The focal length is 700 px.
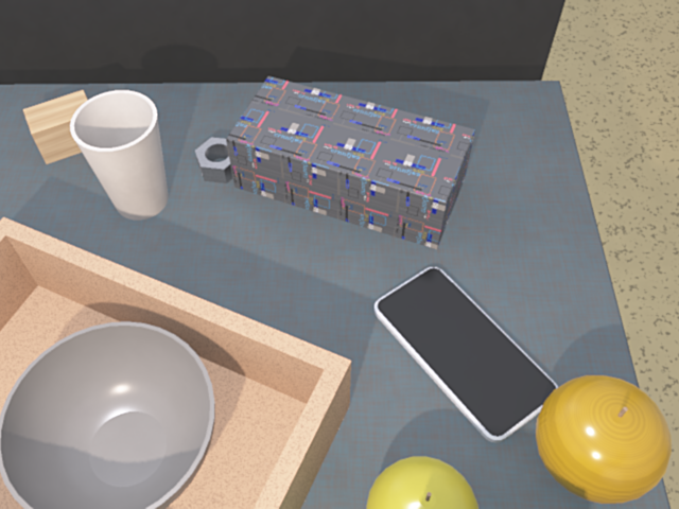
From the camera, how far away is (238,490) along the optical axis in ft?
1.602

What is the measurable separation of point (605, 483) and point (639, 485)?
0.068ft

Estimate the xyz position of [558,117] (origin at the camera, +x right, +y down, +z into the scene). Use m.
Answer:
(0.218, -0.137, 0.708)

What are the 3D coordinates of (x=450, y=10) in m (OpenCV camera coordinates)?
(0.120, -0.265, 0.766)

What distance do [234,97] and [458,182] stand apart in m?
0.263

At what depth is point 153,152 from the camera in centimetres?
57.6

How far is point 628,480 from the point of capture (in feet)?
1.440

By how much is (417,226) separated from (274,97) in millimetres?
177

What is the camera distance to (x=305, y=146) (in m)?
0.596

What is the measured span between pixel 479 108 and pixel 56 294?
443mm

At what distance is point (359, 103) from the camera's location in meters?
0.627

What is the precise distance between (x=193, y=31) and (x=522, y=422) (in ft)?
1.808

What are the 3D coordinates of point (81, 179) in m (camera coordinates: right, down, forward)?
(-0.249, -0.072, 0.661)

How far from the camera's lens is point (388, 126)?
610 mm

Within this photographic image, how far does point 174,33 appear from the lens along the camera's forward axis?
0.788 m

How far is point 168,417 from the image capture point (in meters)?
0.513

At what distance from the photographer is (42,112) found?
655 millimetres
